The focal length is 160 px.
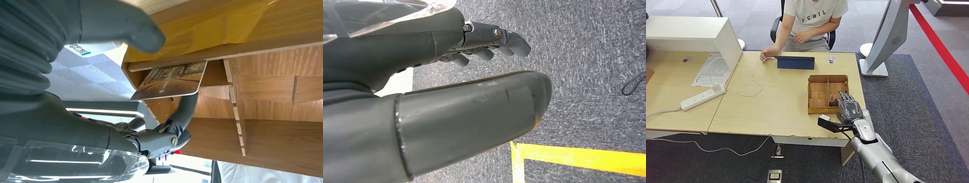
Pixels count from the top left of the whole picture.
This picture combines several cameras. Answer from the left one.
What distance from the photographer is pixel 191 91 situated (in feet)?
0.324

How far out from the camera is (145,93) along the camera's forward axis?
121 millimetres

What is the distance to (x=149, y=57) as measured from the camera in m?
0.153

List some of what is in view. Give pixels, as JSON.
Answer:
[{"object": "card", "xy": [171, 80]}]
